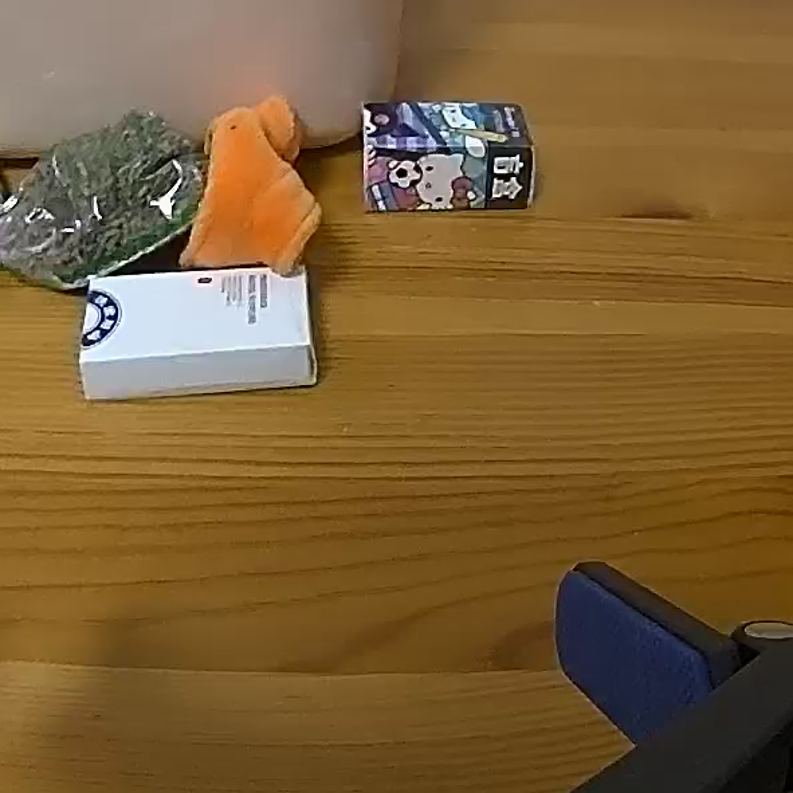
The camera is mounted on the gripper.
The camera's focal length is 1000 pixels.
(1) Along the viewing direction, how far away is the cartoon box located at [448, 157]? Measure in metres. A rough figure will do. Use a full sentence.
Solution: From the viewpoint of this photo, the cartoon box located at [448, 157] is 0.29 metres away.
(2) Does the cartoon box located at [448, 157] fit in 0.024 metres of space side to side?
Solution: No.
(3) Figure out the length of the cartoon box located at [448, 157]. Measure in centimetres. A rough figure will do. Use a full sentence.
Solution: The physical length of the cartoon box located at [448, 157] comes to roughly 5 centimetres.
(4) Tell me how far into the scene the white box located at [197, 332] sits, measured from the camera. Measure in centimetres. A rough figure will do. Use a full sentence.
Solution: In this image, the depth of the white box located at [197, 332] is roughly 25 centimetres.
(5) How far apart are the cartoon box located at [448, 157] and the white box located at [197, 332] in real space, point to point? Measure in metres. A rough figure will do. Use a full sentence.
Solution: Between the cartoon box located at [448, 157] and the white box located at [197, 332], the distance is 0.09 metres.
